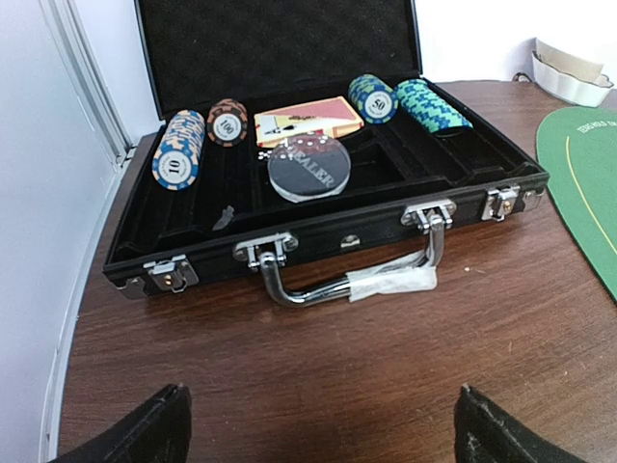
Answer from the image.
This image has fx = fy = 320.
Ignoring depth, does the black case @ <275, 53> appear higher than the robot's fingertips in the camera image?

Yes.

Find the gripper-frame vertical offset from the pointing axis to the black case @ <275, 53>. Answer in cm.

It's 14.2 cm up in the gripper's frame.

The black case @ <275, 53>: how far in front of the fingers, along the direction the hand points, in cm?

Roughly 28.7 cm ahead of the tips.

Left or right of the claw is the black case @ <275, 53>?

Going by the photo, left.

